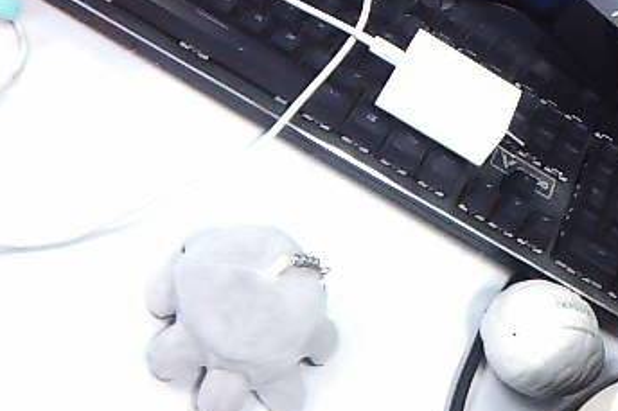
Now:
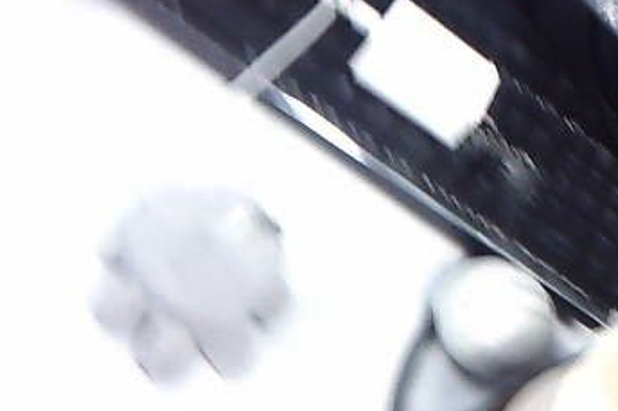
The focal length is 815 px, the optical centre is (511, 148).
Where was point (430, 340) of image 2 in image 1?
[481, 366]
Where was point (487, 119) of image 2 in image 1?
[515, 140]
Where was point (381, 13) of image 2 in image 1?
[403, 48]
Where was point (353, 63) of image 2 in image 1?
[380, 98]
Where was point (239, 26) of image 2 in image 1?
[268, 76]
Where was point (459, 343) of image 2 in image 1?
[510, 367]
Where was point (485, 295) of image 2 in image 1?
[533, 317]
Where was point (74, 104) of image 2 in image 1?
[115, 167]
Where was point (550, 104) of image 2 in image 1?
[578, 120]
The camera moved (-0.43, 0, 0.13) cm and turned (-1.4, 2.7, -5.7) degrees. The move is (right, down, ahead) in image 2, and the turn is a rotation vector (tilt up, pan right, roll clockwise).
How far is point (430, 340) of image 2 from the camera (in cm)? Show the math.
In image 1: (481, 366)
Lens distortion: small
Corrected for the turn = (481, 366) rotated by (1.4, -2.7, 5.7) degrees = (422, 340)
Shift in x = 422 − 430 = -8 px, too small to triangulate
Depth ≈ 43.0 cm
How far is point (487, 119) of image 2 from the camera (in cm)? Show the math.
In image 1: (515, 140)
Lens distortion: small
Corrected for the turn = (515, 140) rotated by (1.4, -2.7, 5.7) degrees = (478, 119)
Shift in x = 478 − 487 = -9 px, too small to triangulate
Depth ≈ 48.1 cm
